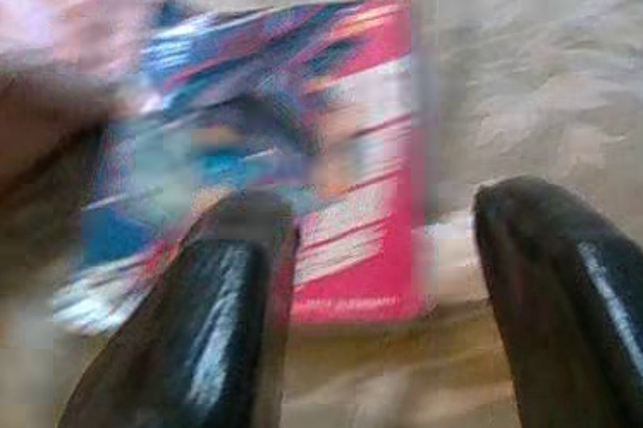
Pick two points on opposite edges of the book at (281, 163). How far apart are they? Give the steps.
True size ≈ 15.5 cm
Endpoints: (98, 168), (421, 160)
Size in pixels = sqrt((421 - 98)^2 + (168 - 160)^2) = 323 px
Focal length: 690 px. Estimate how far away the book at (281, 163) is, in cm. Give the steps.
Distance = focal length * true size / size in pixels = 690 * 15.5 / 323 = 33.1 cm
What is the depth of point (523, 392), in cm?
8.7
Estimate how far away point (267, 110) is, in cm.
35.4
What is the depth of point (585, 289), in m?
0.068
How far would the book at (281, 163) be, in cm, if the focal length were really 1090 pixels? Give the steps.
Distance = focal length * true size / size in pixels = 1090 * 15.5 / 323 = 52.3 cm
